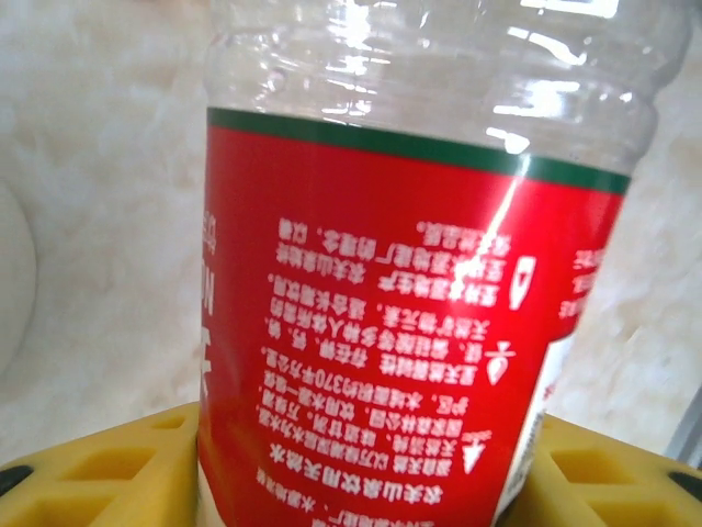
(1) Please tell me the depth of the surface at (577, 352) as seen from the camera.
Solution: About 31.8 centimeters.
(2) Check if the surface at (61, 121) is closer to camera than the surface at (683, 192). True or false?
Solution: True.
(3) How long would a straight line from the surface at (146, 310) to the surface at (61, 121) be?
Solution: About 14.4 centimeters.
(4) What's the straight distance from the surface at (101, 136) over to the surface at (81, 296)?
Solution: About 11.1 centimeters.
(5) What distance separates the surface at (627, 359) from the camera?
Solution: About 32.4 centimeters.
